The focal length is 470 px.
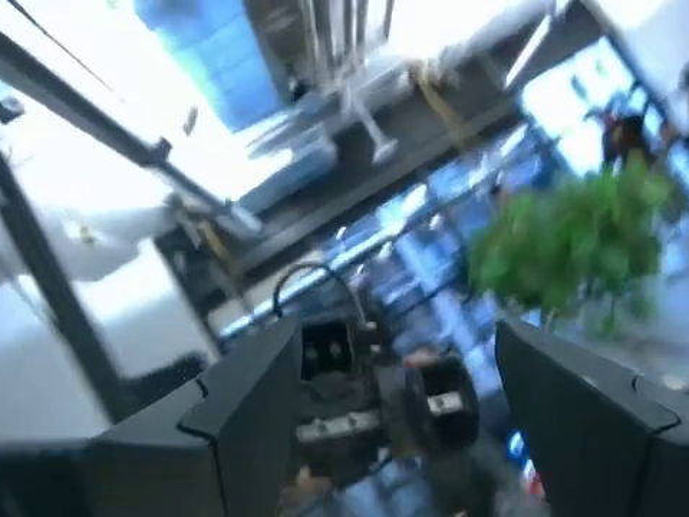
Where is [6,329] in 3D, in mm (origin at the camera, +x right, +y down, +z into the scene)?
(-2036, 429, 2885)

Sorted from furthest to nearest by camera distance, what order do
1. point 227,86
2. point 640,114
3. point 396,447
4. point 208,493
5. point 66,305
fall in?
point 640,114 → point 227,86 → point 66,305 → point 396,447 → point 208,493

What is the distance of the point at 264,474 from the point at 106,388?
0.702 m

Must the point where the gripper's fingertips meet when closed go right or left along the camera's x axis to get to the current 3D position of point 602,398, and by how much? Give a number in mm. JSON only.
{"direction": "right", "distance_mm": 23}

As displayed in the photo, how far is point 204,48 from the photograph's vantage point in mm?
2192

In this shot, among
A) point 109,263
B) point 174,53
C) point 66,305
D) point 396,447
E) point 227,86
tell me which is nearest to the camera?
point 396,447

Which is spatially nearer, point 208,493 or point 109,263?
point 208,493

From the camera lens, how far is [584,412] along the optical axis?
7.1 cm

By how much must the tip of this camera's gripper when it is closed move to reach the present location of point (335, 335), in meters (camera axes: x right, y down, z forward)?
(-0.022, 0.037, 0.231)

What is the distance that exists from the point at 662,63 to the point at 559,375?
5.073 meters

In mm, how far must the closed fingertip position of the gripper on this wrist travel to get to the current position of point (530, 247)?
401

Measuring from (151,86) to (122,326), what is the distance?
69.80 inches

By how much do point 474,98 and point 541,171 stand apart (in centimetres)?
102.5

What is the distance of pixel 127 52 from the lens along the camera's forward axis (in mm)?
2040

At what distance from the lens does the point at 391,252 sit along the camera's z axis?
463.8 centimetres

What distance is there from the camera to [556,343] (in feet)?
0.290

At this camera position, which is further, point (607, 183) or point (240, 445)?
point (607, 183)

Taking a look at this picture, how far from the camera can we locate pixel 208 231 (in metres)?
4.288

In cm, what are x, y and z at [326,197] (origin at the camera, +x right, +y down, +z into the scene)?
(-17.4, -61.7, 474.3)

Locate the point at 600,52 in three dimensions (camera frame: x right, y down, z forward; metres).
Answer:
(2.597, -2.086, 4.570)

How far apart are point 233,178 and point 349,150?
141.6 cm

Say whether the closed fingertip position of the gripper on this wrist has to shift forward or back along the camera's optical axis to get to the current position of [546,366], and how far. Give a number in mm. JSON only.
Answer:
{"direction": "back", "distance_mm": 26}

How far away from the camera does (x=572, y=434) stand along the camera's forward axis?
75 millimetres

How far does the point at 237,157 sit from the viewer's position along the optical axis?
371.8 centimetres

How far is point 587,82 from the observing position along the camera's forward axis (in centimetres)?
457.7

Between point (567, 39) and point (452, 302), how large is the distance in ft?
9.658
